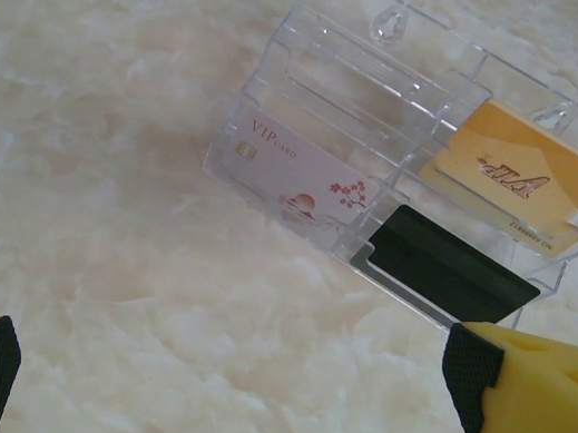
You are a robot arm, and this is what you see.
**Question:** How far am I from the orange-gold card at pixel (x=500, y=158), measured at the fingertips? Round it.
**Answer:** ~0.20 m

